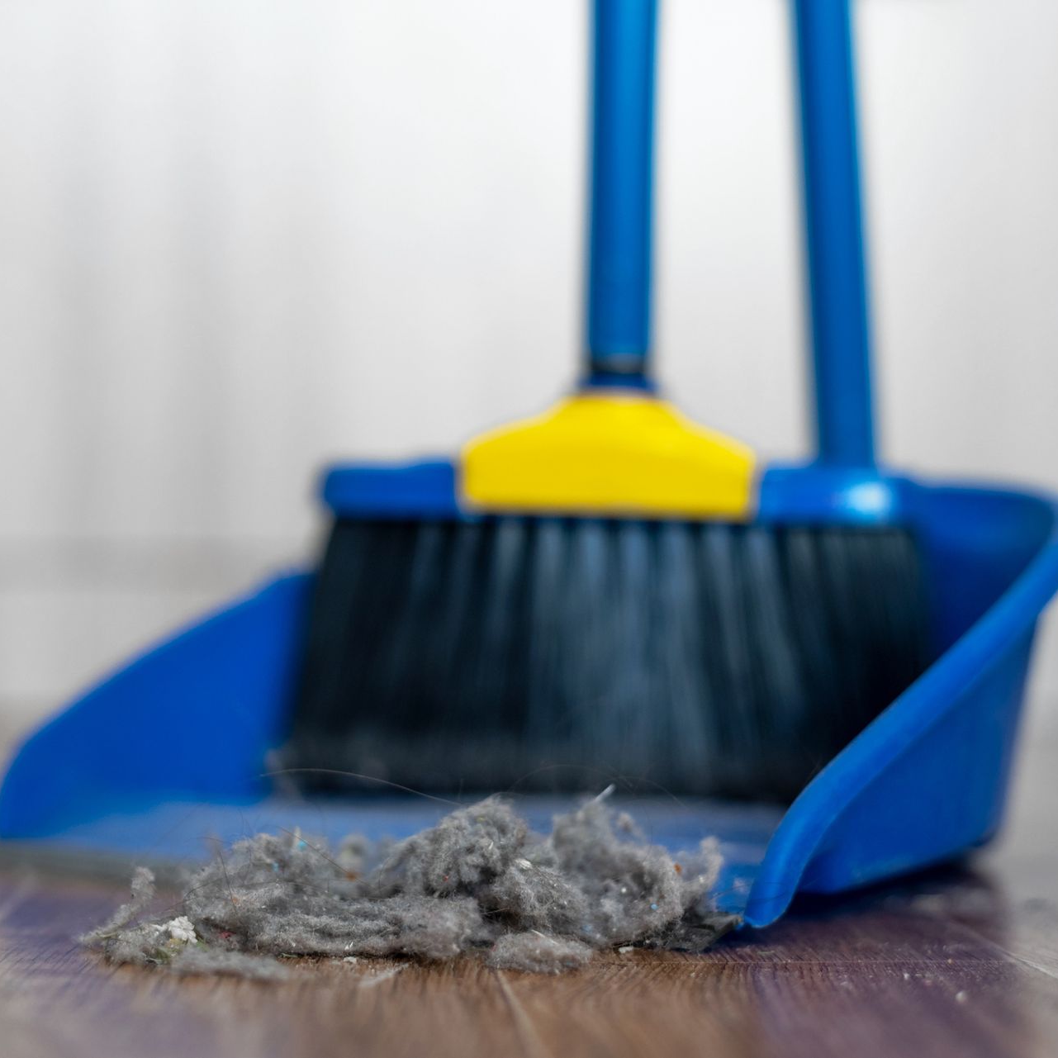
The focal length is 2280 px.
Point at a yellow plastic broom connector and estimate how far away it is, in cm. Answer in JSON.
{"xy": [609, 462], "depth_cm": 89.1}
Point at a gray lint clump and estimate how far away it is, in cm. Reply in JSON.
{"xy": [434, 895], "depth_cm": 68.7}
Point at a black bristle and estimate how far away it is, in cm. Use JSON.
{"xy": [601, 654], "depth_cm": 88.7}
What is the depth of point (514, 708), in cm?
88.8
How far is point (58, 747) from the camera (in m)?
0.855
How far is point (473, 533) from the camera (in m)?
0.920
